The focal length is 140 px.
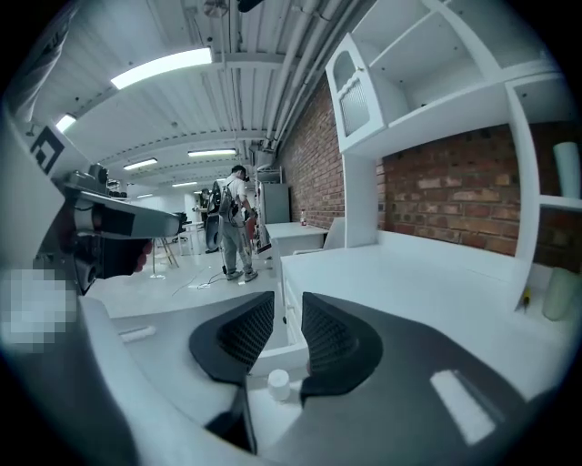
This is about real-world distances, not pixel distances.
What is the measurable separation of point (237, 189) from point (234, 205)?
207mm

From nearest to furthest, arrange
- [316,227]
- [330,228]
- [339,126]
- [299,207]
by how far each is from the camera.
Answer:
[339,126] → [330,228] → [316,227] → [299,207]

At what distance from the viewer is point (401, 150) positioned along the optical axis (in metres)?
0.575

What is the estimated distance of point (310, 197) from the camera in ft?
6.140

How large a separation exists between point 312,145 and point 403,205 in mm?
1413

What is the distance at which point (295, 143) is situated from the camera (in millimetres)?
2247

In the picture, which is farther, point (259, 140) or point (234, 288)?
point (259, 140)

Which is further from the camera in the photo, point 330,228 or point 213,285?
point 213,285

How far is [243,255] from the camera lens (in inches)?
72.77

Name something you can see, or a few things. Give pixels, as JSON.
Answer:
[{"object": "open drawer", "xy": [272, 355]}]

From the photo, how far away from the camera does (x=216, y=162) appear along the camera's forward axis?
4257mm

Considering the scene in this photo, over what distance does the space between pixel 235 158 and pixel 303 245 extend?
4.416 metres

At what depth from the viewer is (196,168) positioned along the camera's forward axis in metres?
4.085

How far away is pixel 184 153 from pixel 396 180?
492.4 cm

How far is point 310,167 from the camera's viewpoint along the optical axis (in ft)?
5.807

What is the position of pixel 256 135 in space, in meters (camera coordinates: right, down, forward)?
(-0.754, -2.197, 2.882)

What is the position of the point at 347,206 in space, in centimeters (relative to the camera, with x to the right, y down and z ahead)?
(31.2, -11.0, 68.3)

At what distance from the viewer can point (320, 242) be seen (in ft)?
4.364
